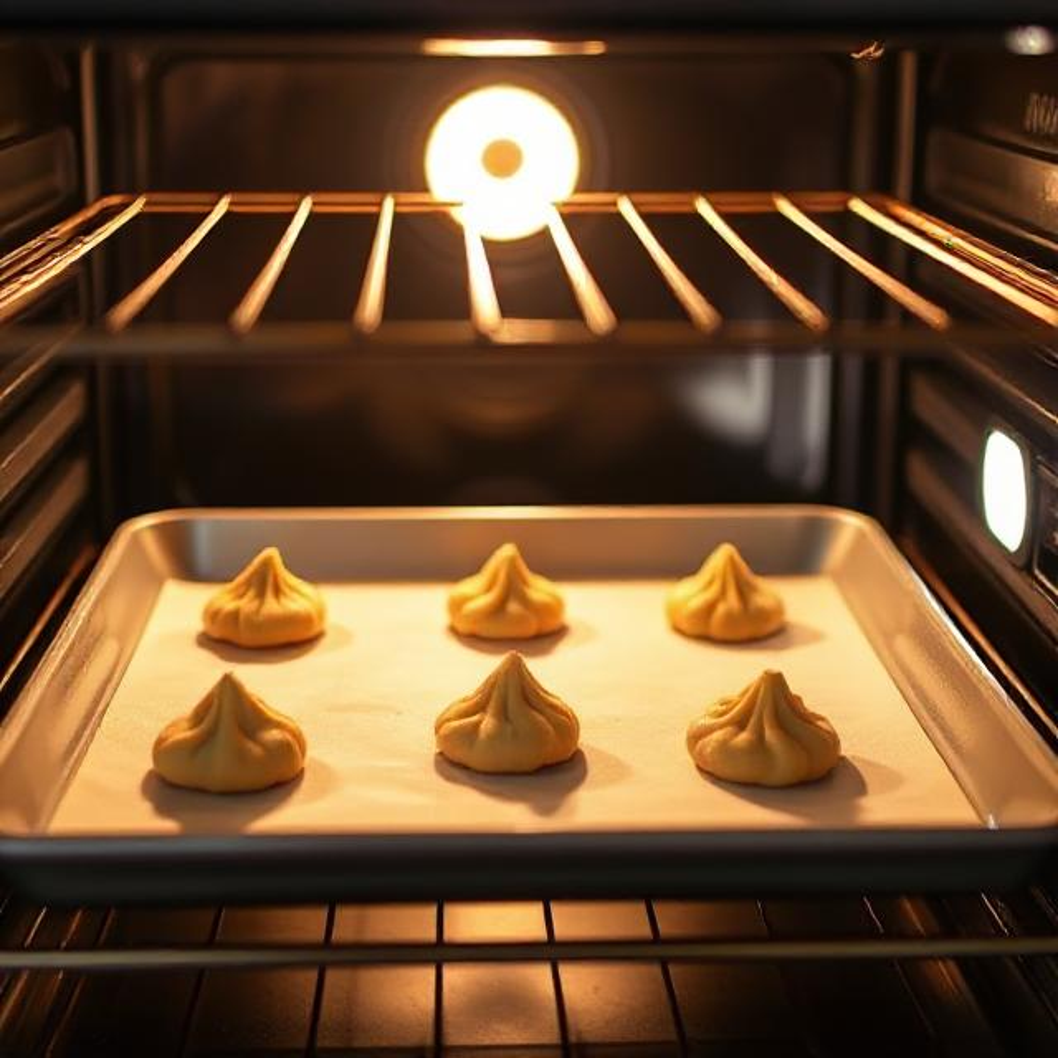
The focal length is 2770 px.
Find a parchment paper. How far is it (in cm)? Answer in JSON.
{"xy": [584, 663], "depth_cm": 136.6}
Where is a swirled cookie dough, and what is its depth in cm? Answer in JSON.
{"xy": [230, 743], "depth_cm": 120.4}
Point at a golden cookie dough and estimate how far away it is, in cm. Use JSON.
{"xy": [764, 736], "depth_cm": 121.6}
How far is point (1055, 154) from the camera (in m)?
1.22
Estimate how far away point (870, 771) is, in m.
1.25
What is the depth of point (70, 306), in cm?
141.5
